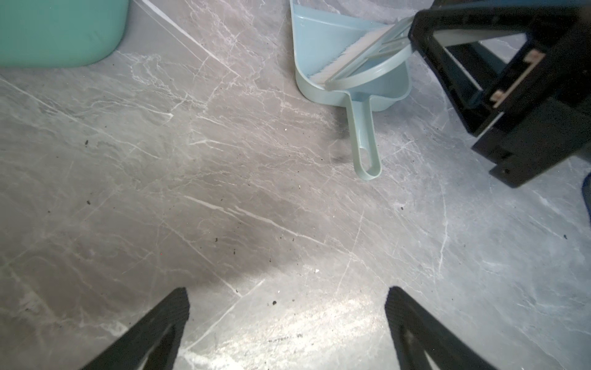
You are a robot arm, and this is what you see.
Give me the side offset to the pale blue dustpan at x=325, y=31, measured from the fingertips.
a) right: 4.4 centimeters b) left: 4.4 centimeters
a)
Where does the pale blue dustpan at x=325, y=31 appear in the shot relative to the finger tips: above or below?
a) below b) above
b)
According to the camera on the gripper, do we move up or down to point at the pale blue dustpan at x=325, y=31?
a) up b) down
a)
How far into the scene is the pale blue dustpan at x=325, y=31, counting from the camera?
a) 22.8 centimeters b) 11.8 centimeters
a)
